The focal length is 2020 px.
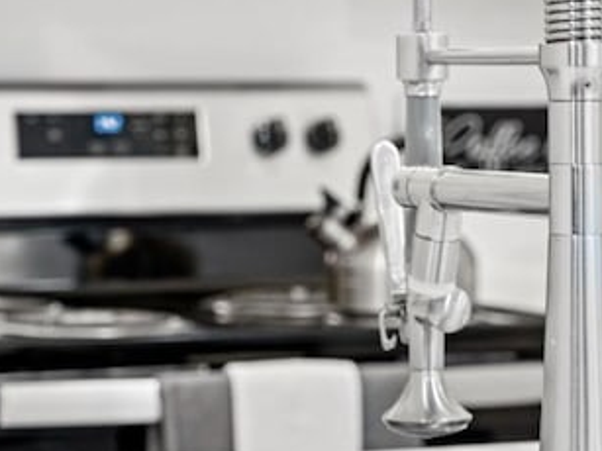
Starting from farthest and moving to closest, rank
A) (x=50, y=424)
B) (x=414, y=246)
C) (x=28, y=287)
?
(x=28, y=287) > (x=50, y=424) > (x=414, y=246)

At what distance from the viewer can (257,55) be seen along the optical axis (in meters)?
3.14

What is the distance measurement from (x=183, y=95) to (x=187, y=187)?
0.47 feet

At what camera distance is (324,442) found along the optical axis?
2.29 meters

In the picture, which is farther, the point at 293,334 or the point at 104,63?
the point at 104,63

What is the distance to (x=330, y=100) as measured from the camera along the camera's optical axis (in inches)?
119

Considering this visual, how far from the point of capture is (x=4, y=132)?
2845 mm

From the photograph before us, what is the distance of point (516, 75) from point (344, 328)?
97 centimetres

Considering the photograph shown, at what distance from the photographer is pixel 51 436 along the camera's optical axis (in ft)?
7.37

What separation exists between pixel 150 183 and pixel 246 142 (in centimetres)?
16

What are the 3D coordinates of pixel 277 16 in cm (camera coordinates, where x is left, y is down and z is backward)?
(4, -33, -315)

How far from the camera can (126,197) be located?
2.90 metres

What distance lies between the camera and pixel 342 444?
7.54 feet

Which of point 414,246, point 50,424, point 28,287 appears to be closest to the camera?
point 414,246

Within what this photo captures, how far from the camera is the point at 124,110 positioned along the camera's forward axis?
116 inches

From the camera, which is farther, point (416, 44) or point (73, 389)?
point (73, 389)

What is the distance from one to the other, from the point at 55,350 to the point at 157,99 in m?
0.76

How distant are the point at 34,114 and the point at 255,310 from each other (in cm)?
50

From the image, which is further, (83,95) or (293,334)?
(83,95)

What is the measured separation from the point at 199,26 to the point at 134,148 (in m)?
0.28

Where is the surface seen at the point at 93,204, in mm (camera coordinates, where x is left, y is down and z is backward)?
(297, -29, -2889)

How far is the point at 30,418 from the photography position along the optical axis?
87.5 inches

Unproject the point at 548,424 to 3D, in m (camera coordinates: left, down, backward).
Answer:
(-0.12, 0.10, -0.97)
